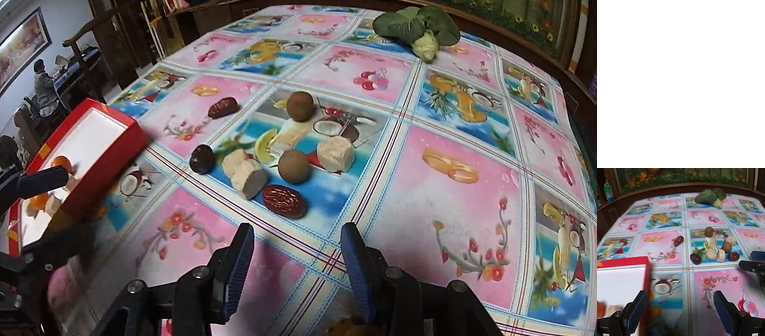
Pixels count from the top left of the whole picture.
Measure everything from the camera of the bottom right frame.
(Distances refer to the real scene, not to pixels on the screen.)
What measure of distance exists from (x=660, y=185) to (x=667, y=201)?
84.1cm

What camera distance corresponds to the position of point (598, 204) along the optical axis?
3.664 feet

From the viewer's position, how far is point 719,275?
0.192 m

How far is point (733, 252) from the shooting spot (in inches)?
8.28

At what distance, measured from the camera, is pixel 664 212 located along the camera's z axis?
0.422 meters

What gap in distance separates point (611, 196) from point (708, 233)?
1439 millimetres

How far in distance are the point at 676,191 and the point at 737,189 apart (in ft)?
2.493

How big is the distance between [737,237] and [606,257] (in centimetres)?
37.0

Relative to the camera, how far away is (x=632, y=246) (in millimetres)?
280

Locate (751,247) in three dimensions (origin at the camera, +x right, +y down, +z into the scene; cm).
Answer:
(18.3, -1.6, 24.0)

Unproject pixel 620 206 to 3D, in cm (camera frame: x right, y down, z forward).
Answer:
(-79.9, -62.9, 119.6)

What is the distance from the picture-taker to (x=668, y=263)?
0.732 ft

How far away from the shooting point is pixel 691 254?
0.714ft

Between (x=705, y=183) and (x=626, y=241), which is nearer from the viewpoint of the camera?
(x=626, y=241)

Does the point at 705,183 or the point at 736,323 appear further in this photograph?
the point at 705,183

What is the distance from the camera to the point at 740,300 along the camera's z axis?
14.9 centimetres

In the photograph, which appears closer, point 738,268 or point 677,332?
point 677,332
